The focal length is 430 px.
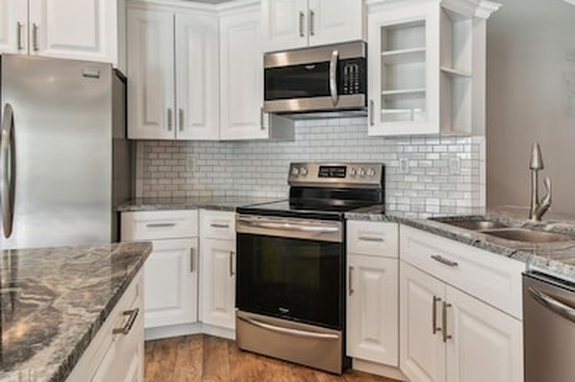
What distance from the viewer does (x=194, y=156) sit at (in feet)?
12.0

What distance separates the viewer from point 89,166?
108 inches

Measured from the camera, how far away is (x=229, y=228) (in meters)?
2.97

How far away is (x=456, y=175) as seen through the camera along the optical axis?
252 centimetres

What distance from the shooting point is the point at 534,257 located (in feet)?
4.01

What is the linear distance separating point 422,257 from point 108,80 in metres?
2.11

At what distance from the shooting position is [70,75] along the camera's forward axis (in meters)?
2.71

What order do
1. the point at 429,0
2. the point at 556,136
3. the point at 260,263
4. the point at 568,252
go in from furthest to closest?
the point at 556,136, the point at 260,263, the point at 429,0, the point at 568,252

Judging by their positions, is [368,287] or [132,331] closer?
[132,331]

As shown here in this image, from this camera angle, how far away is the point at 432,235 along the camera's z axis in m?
1.89

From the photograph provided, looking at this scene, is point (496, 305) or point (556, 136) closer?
point (496, 305)

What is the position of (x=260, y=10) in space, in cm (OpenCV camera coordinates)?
(-17, -128, 301)

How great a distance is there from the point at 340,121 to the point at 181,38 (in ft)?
4.40

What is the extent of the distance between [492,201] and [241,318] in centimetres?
235

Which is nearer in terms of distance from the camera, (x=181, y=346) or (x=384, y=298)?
(x=384, y=298)

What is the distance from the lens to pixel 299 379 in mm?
2456

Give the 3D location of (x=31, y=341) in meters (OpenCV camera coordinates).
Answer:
(-0.39, 0.23, 0.76)

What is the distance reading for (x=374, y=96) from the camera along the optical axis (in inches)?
97.9

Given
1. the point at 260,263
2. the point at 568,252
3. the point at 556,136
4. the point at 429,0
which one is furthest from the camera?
the point at 556,136

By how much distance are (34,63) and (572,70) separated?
168 inches

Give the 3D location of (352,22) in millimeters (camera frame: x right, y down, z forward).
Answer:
(397, -1014, 2469)

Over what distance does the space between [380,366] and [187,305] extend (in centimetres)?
141

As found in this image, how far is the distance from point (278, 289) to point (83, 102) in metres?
1.60
